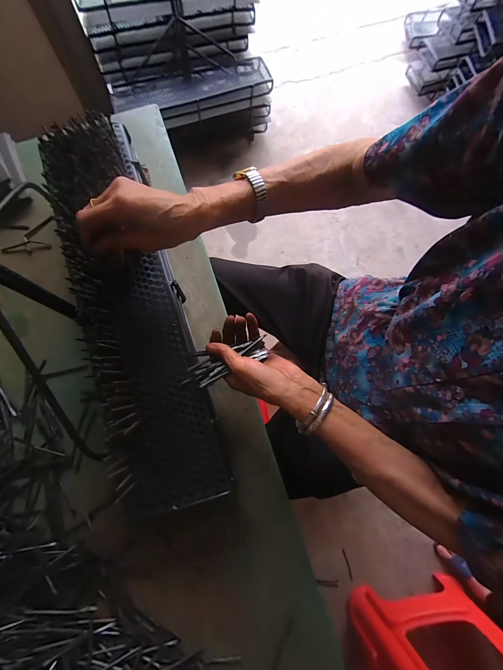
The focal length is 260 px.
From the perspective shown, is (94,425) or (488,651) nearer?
(94,425)

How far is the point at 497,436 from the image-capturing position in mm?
211

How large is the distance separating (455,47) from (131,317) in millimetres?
1684

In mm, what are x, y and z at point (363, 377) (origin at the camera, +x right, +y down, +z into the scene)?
(155, 64, 381)

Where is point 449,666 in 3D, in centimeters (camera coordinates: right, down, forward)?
(61.5, 104.4, 78.6)

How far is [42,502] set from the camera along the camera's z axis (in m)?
0.36

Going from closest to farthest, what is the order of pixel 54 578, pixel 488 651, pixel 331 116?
pixel 54 578
pixel 488 651
pixel 331 116

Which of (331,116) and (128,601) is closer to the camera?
(128,601)

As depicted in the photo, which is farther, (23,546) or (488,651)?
(488,651)

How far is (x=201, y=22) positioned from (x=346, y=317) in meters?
1.26

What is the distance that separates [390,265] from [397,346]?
0.98 m

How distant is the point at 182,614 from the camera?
1.119ft

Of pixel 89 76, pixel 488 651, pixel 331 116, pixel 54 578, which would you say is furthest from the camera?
pixel 331 116

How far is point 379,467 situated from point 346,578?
92.1 centimetres

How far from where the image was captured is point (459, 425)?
0.795 ft

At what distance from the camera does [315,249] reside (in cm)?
118.6

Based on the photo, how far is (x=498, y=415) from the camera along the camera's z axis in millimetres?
211

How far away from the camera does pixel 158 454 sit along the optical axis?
32.8cm

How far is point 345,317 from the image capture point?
18.71 inches

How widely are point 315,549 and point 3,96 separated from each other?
2113mm

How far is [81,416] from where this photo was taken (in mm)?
396

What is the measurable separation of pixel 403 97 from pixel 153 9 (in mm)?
1155

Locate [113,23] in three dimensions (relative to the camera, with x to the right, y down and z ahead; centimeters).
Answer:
(-49.5, -108.4, 97.9)
